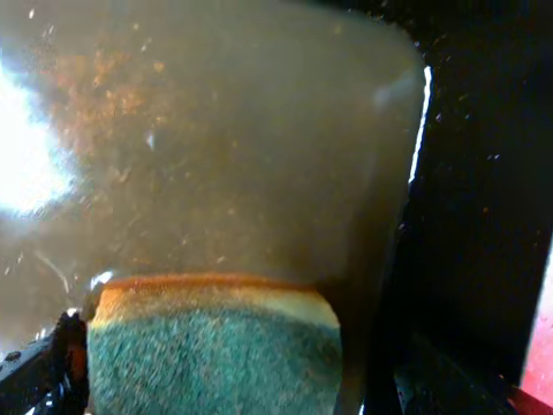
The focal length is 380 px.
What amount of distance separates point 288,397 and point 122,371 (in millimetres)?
40

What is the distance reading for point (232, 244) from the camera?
0.10 m

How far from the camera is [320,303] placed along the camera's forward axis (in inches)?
3.96

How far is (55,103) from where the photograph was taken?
90 mm

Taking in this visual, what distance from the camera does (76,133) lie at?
0.302 feet

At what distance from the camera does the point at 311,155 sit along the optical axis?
0.351 feet

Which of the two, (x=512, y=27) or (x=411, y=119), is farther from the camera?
(x=411, y=119)

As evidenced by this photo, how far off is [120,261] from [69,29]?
0.199ft

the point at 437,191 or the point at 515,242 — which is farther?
the point at 437,191

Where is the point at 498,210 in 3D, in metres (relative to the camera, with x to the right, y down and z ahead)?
(0.046, 0.001, 0.081)

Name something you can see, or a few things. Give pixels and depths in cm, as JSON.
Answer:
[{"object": "sponge", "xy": [213, 353], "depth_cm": 8.8}]

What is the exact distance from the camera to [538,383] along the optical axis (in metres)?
0.13

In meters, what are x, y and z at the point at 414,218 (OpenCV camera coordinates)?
(0.038, 0.003, 0.107)

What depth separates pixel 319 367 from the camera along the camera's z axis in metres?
0.09

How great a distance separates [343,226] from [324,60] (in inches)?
1.85

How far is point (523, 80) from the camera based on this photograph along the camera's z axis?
0.08 meters

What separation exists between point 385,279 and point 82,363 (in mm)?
85

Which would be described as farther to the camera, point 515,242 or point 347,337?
point 347,337
